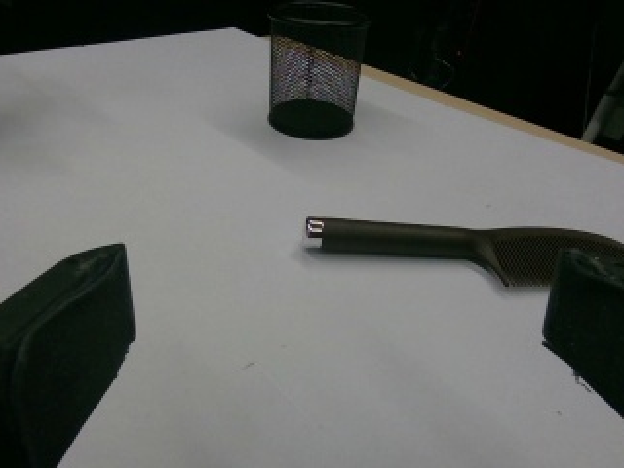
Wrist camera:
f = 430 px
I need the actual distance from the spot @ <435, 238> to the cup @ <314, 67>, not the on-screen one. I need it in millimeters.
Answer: 180
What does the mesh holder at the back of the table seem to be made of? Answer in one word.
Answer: Metal
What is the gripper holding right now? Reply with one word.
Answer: Nothing
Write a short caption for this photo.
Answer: Dark comb and mesh holder on a white table
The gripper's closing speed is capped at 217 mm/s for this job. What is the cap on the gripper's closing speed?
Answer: The closing speed is capped at 217 mm/s.
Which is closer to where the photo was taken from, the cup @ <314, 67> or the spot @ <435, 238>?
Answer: spot @ <435, 238>
